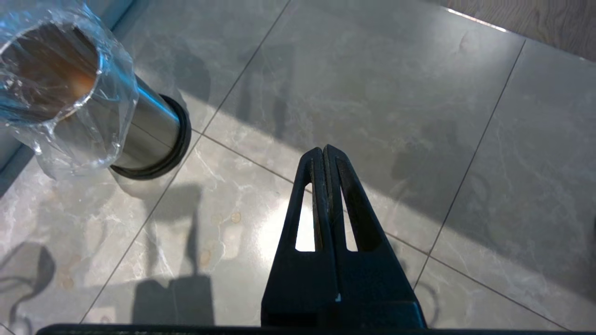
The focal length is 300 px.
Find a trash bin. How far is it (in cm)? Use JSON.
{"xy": [84, 112], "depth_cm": 44.9}
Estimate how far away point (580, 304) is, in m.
0.57
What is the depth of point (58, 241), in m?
0.69
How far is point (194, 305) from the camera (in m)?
0.63
